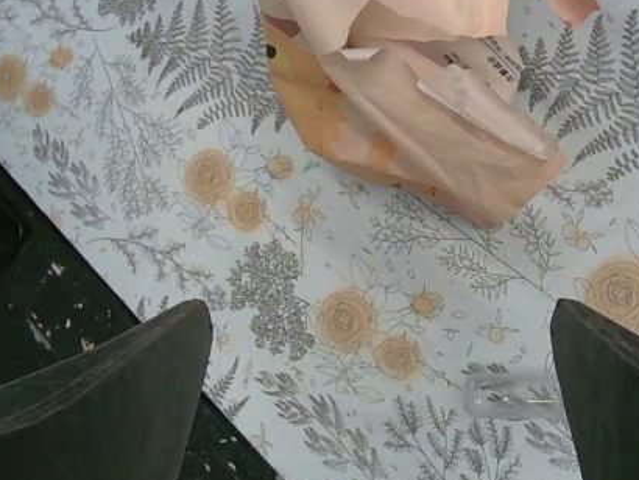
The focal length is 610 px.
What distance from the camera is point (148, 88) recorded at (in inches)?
18.86

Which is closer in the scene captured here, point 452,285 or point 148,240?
point 452,285

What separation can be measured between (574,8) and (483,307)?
0.615 ft

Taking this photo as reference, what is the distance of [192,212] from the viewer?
455mm

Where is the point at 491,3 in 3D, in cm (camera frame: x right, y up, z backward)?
(7.0, 9.7, -24.3)

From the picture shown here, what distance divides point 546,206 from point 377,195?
108 mm

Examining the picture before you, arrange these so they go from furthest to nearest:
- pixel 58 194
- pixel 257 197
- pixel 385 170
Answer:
1. pixel 58 194
2. pixel 257 197
3. pixel 385 170

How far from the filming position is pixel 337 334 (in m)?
0.406

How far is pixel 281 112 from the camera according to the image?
17.11 inches

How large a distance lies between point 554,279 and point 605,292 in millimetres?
30

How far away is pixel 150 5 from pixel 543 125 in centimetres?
31.3

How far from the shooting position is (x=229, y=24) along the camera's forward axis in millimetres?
457

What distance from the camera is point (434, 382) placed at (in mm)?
379

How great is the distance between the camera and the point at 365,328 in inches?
15.70

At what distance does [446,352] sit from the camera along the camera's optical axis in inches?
14.86

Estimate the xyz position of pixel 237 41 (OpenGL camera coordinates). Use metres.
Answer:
(-0.059, 0.145, -0.453)

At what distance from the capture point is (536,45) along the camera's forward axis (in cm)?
37.1

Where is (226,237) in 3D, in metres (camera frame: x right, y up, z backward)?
(-0.064, 0.002, -0.443)

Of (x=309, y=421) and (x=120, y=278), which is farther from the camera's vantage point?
(x=120, y=278)

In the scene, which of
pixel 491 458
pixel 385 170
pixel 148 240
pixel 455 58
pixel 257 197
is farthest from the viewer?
pixel 148 240

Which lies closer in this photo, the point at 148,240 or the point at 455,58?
the point at 455,58

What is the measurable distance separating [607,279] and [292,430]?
22.4cm
